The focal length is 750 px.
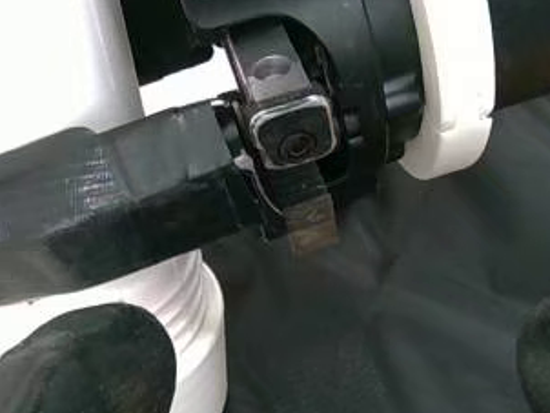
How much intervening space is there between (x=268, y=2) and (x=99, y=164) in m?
0.04

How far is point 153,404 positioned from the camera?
0.307ft

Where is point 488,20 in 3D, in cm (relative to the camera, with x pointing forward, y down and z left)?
(11.7, -2.9, -3.3)

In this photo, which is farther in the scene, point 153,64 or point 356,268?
point 356,268

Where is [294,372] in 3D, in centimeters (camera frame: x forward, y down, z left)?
(21.0, 4.8, -0.5)

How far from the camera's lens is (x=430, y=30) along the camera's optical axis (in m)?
0.11

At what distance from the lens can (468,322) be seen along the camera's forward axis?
226 millimetres

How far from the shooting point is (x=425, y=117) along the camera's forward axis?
0.13 meters

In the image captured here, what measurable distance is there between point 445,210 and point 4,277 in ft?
0.59

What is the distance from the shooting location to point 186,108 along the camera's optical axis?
116 mm

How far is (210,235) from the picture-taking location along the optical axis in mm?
123

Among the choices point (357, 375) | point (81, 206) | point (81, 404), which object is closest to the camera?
point (81, 404)

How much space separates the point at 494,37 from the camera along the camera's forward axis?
12.5 centimetres

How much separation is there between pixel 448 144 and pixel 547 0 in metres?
0.03

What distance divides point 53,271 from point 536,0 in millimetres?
91

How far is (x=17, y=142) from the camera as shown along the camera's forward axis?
0.13m

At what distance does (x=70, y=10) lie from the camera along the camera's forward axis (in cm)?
12.3

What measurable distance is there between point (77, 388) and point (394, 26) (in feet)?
0.24

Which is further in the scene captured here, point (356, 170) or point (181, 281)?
point (181, 281)

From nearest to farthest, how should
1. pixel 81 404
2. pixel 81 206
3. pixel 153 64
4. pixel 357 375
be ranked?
pixel 81 404
pixel 81 206
pixel 153 64
pixel 357 375

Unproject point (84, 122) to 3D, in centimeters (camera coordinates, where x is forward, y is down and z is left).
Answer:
(12.7, -1.4, 3.2)

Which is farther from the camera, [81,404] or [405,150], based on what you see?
[405,150]
